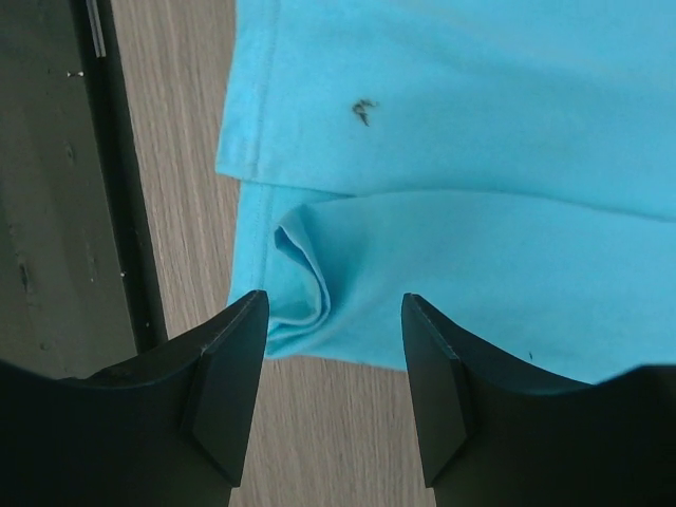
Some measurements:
(1) How far is point (267, 127) from me, looking through this camera?
A) 32.5 centimeters
B) 20.6 centimeters
Solution: B)
(2) Using depth, how far is point (267, 127) from point (81, 95)?
A) 2.4 centimeters
B) 4.9 centimeters
C) 9.9 centimeters
Solution: C)
(3) Now find how far point (495, 189) is from point (659, 323).
A) 19.2 centimeters
B) 10.8 centimeters
C) 3.4 centimeters
D) 6.1 centimeters
Solution: B)
(4) From the camera, how far is point (179, 271)?
A) 74.5 centimeters
B) 41.2 centimeters
C) 22.8 centimeters
Solution: C)
(5) Tell me how far into the scene point (659, 323) sits, measured from the camera.
A) 14.6 centimeters
B) 20.6 centimeters
Solution: B)
(6) How distant is point (135, 72) from point (180, 264)?
A) 10.1 centimeters
B) 16.1 centimeters
C) 6.3 centimeters
D) 4.0 centimeters
Solution: A)
